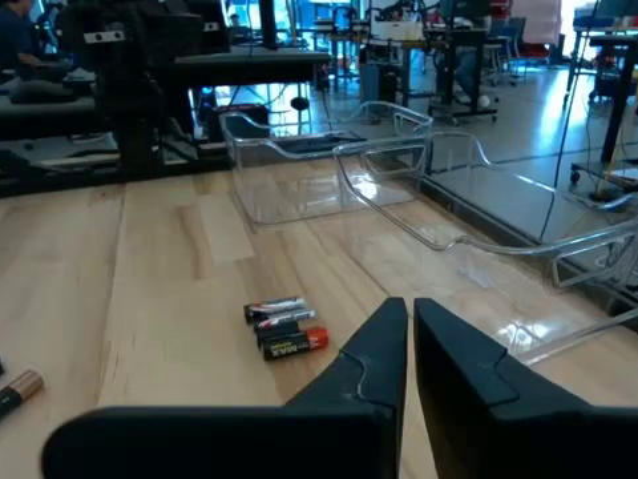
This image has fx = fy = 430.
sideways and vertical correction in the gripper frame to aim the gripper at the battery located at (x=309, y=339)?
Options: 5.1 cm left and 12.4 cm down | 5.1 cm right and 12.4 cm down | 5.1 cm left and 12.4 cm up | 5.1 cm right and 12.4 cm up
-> 5.1 cm left and 12.4 cm down
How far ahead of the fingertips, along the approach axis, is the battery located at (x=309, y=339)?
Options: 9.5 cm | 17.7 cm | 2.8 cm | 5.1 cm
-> 17.7 cm
